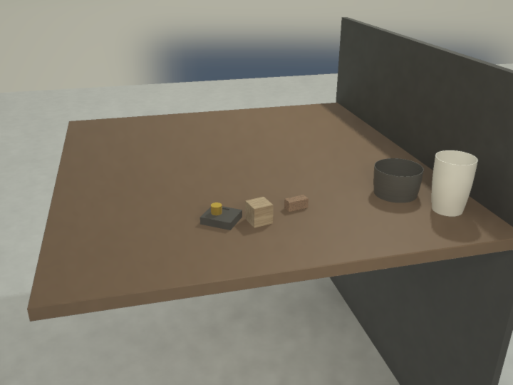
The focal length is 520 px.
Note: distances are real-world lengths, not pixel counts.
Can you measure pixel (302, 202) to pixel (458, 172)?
Roughly 34.7 centimeters
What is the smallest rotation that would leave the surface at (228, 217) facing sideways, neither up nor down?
Roughly 90 deg
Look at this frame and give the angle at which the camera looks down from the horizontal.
Roughly 26 deg
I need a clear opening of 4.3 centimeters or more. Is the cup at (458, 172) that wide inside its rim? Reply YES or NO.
YES
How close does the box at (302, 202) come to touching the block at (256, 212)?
Roughly 5.8 centimeters
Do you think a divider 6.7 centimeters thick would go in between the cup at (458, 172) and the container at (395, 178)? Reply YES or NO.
NO
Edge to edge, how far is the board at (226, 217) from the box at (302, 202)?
Roughly 10.6 centimeters
